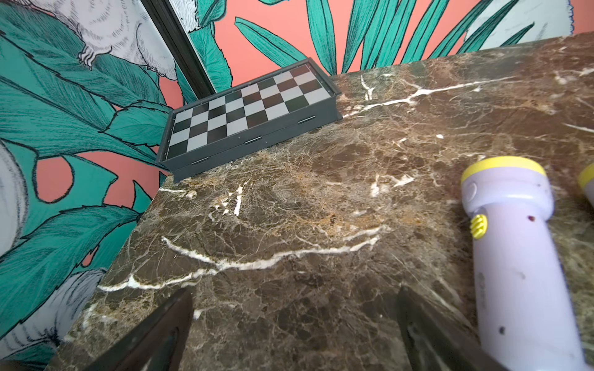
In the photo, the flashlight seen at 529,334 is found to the right of the gripper.
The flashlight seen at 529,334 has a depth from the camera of 10 centimeters.
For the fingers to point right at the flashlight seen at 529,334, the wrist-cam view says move down.
